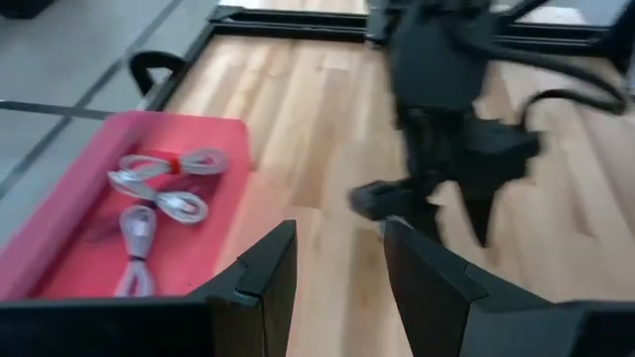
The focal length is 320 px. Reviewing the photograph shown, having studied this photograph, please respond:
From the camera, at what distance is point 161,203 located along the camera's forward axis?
0.360 m

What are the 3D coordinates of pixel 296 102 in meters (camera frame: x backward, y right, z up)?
(-0.504, -0.038, 0.124)

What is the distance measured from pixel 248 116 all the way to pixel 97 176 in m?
0.212

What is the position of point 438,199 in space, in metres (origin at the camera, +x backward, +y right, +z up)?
(-0.387, 0.142, -0.022)

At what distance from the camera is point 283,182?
0.410 metres

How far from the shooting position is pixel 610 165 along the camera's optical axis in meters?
0.412

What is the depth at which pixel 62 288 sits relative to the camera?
329 millimetres

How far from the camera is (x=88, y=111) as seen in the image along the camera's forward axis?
179.8cm

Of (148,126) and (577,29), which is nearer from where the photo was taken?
(148,126)

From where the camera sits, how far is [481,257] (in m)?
0.341

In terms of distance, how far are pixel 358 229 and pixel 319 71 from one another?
30.8 centimetres

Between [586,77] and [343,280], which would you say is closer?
[586,77]

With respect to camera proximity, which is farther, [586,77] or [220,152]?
[220,152]

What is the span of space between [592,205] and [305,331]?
36.3 cm

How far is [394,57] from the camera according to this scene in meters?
0.201

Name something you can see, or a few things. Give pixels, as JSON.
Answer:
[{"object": "red tie", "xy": [161, 165]}]

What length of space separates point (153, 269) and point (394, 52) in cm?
31.5

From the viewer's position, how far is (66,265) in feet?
1.134
